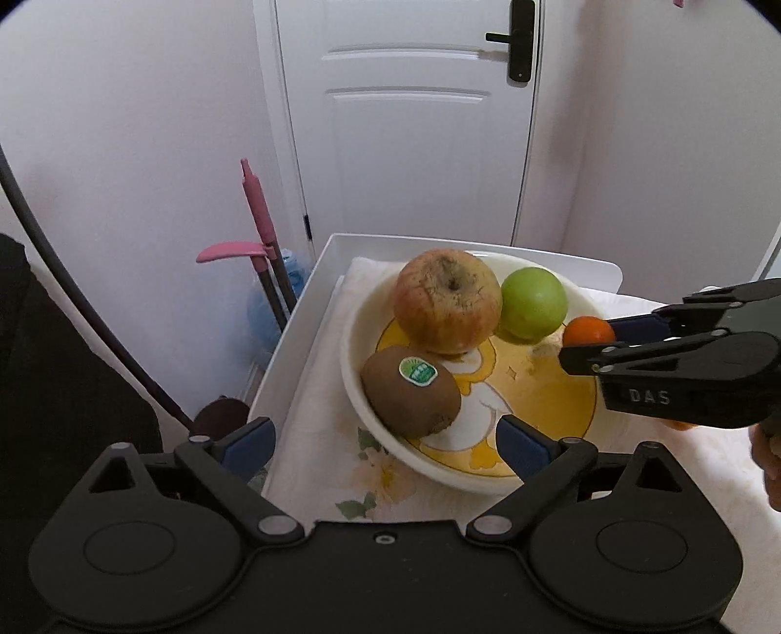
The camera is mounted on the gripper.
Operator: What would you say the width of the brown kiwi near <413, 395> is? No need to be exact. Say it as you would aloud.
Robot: five centimetres
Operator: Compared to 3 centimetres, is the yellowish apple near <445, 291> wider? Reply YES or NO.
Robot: YES
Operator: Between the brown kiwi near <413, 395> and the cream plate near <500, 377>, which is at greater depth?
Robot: the cream plate
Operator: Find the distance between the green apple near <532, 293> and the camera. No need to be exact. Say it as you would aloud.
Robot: twenty-three centimetres
